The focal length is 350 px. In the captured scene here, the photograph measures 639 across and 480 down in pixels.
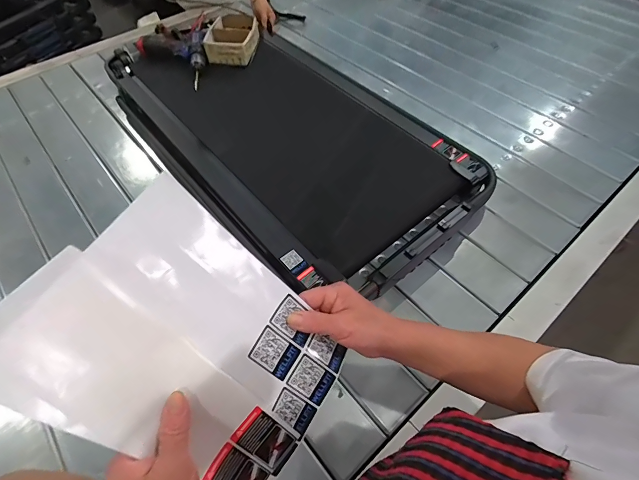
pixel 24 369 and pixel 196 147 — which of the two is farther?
pixel 196 147

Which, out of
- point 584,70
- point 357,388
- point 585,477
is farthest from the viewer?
point 584,70

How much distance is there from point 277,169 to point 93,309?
31.11 inches

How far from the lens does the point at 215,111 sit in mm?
973

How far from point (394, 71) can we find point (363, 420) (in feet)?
3.627

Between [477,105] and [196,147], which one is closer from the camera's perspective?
[196,147]

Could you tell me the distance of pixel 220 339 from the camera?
30.7 centimetres

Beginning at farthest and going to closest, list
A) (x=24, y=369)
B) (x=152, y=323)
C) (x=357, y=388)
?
(x=357, y=388)
(x=152, y=323)
(x=24, y=369)

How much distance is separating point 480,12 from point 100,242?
1868mm

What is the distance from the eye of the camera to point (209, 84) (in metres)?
0.992

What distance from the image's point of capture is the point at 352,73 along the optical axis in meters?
1.220

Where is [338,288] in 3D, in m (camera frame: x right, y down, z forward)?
(0.020, 0.050, 0.361)

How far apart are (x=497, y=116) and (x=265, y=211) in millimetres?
722

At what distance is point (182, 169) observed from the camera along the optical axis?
2.746 ft

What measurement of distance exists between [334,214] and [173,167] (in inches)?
16.88

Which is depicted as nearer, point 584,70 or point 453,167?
point 453,167

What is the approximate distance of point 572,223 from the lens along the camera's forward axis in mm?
789

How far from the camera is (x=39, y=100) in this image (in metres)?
1.148

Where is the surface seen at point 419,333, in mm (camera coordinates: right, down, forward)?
(102, 96, 360)

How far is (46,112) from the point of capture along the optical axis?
3.618 feet

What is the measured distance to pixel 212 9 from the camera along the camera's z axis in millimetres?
1268

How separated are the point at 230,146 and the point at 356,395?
0.745 metres

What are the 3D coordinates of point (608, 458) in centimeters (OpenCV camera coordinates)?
(25.6, 19.3, 31.1)
